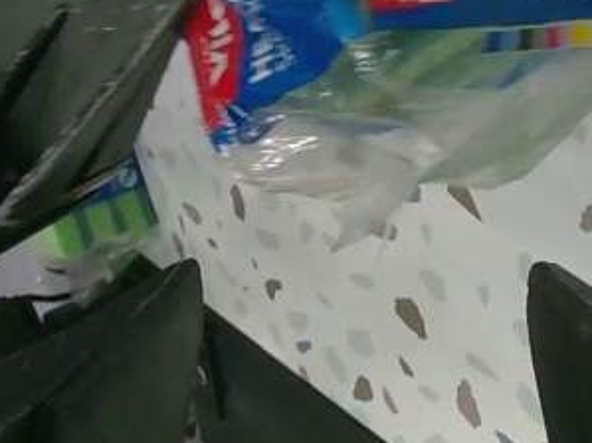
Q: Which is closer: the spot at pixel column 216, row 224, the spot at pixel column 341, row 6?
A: spot at pixel column 341, row 6
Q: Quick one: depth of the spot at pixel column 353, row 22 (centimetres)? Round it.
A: 14
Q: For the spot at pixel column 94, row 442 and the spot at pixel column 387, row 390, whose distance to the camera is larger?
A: spot at pixel column 387, row 390
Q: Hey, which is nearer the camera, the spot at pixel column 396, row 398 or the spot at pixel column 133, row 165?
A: spot at pixel column 396, row 398
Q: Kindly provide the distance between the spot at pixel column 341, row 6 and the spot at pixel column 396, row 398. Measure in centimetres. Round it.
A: 24
